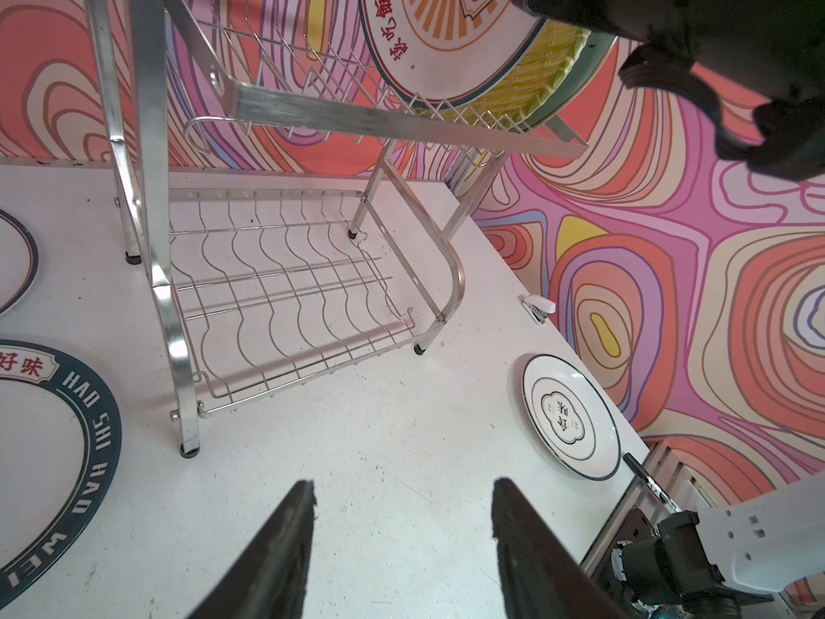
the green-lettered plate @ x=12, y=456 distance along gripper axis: 5.3 in
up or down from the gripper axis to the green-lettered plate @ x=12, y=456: down
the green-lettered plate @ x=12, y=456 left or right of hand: left
